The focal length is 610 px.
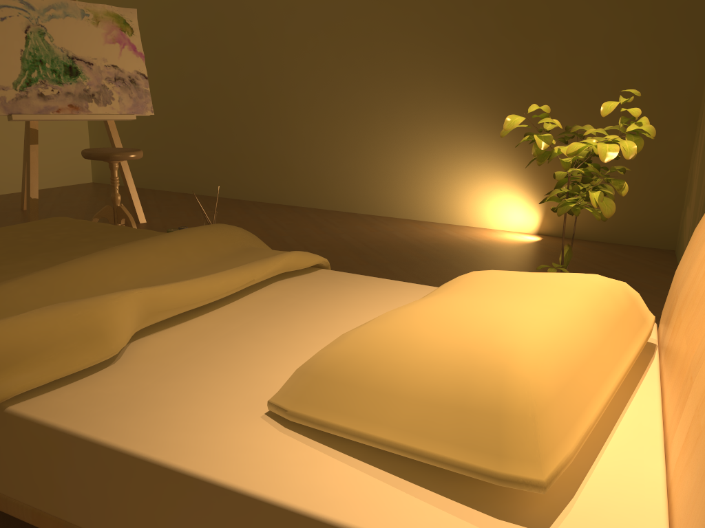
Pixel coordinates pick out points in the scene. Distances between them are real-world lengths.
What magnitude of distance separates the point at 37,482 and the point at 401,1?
4.16 metres

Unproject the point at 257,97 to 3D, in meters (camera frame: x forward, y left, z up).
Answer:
(5.08, 0.79, 1.39)

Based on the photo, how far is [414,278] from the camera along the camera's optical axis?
319cm

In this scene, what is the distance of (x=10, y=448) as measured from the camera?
103 centimetres

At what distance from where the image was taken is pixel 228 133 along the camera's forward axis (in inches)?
208

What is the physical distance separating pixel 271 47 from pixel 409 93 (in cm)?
124

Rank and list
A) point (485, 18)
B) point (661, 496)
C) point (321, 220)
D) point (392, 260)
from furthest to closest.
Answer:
1. point (321, 220)
2. point (485, 18)
3. point (392, 260)
4. point (661, 496)

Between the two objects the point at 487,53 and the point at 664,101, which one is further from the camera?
the point at 487,53

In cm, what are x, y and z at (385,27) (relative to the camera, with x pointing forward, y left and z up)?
(449, -24, 175)

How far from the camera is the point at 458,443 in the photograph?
32.5 inches

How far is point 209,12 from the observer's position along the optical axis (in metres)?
5.09

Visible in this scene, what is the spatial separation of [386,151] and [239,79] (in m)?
1.44

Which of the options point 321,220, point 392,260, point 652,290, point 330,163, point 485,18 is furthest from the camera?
point 330,163

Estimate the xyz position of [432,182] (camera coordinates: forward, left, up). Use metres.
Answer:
(4.62, -0.60, 0.62)

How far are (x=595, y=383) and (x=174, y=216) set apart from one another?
4024mm

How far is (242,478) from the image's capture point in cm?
85

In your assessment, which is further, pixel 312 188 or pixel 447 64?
pixel 312 188

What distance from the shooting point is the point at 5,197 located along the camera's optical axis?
5.09 metres

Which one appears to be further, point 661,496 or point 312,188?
point 312,188

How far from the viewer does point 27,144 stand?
3.73 meters

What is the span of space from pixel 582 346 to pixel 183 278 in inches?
41.3

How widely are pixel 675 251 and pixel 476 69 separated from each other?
1.81 meters

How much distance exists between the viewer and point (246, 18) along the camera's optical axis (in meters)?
4.96
